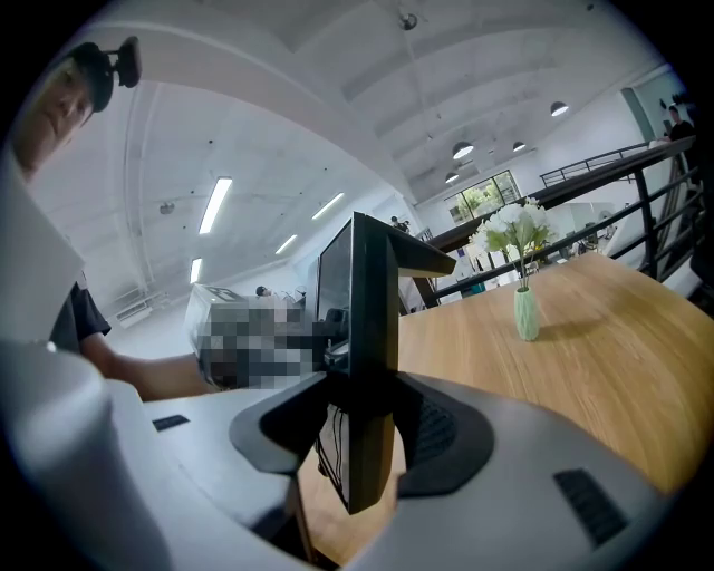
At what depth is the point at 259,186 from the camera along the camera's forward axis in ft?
9.774

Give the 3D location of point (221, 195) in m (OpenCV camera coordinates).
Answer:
(-1.884, -1.280, 1.726)

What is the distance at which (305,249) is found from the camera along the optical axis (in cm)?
565.5

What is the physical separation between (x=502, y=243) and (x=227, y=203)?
14.317 ft

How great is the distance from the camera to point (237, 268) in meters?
4.865

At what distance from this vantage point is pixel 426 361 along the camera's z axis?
432 millimetres

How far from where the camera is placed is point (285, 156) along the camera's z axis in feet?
8.497

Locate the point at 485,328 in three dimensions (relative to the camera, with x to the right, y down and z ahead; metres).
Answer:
(0.356, 0.110, 0.407)

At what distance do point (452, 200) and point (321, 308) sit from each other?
6.490m

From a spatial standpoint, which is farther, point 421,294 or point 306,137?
point 306,137

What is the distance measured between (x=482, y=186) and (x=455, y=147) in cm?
279.6

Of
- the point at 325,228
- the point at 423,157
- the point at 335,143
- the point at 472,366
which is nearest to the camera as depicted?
the point at 472,366

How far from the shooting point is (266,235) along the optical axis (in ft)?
16.076

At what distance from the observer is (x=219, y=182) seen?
1.509 metres

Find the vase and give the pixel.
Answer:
(524,312)

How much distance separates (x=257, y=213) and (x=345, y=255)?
4.971 metres

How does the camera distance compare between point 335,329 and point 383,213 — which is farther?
point 383,213

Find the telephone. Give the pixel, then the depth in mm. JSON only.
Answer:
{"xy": [370, 335], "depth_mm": 93}

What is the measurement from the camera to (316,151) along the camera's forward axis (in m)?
2.847
